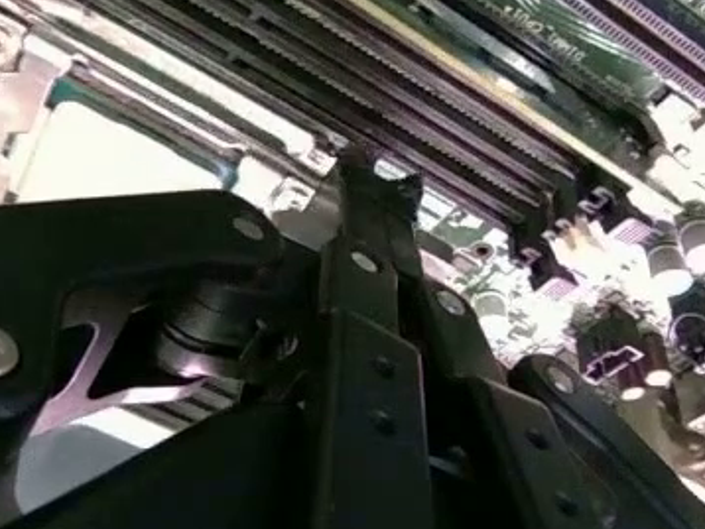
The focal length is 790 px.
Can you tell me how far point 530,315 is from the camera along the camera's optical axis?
7.78 inches

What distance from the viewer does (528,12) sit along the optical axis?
5.62 inches

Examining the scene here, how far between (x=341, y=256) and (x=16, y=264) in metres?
0.047

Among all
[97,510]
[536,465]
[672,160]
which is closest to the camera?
[97,510]

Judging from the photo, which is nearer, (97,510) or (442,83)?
(97,510)

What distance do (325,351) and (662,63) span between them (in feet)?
0.278

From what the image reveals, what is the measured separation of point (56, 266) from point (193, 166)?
0.269ft

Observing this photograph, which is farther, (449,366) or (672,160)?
(672,160)

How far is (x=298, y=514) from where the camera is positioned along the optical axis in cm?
7.0

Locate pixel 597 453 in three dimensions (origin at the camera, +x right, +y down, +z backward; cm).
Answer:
(3.3, 2.6, -10.8)

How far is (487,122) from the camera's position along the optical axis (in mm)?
158

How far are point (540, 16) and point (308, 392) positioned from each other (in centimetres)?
9.0

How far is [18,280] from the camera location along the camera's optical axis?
0.080 meters

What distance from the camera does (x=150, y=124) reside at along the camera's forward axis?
16.0 cm

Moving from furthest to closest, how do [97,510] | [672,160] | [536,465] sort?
[672,160] → [536,465] → [97,510]

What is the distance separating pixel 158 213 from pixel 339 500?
0.166 ft

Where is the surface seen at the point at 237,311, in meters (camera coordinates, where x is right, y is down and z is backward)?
(-0.016, 0.006, -0.106)

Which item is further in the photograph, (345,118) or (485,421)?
(345,118)

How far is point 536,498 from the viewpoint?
0.082 meters

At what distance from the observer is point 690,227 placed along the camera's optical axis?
171mm

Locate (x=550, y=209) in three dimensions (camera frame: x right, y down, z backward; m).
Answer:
(0.040, -0.011, -0.162)

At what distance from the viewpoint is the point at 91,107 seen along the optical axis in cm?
15.6

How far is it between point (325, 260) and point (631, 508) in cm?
5.2
